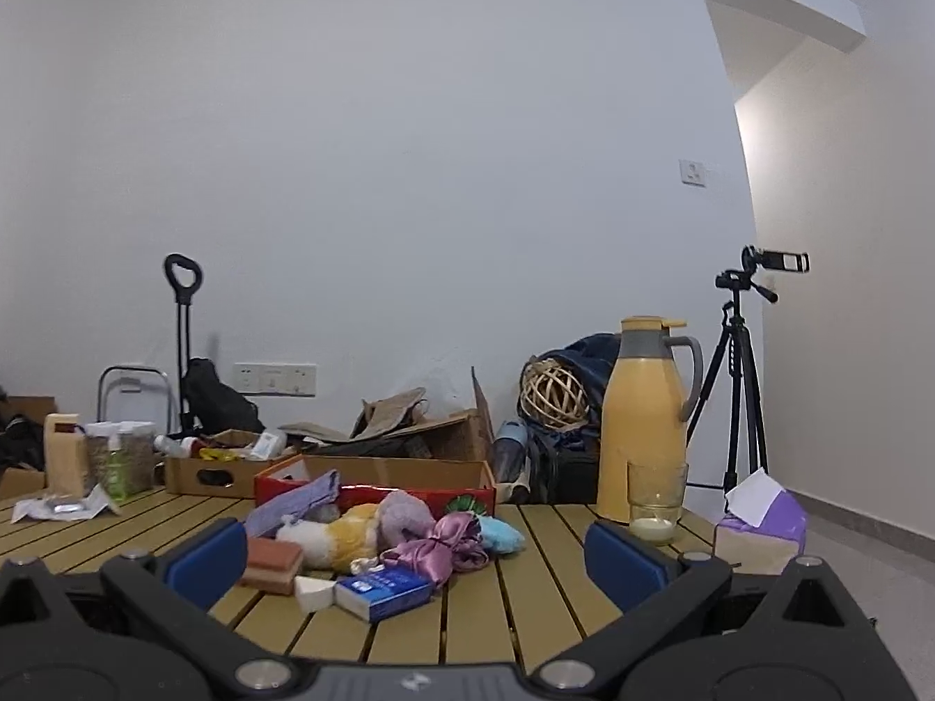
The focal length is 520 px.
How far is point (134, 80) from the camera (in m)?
1.449
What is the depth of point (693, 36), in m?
1.358
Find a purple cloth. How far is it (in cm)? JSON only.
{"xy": [452, 547], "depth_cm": 53.0}
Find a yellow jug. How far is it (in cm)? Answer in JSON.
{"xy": [646, 412], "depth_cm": 70.3}
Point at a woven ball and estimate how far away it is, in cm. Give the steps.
Position in the image: (553, 396)
Opposite edges: (554, 360), (554, 429)
Apparent span = 429 - 360 = 69 px
Real span: about 17.5 cm
Depth = focal length * real span / apparent span = 520 * 17.5 / 69 = 131.9 cm
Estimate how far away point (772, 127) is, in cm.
227.2
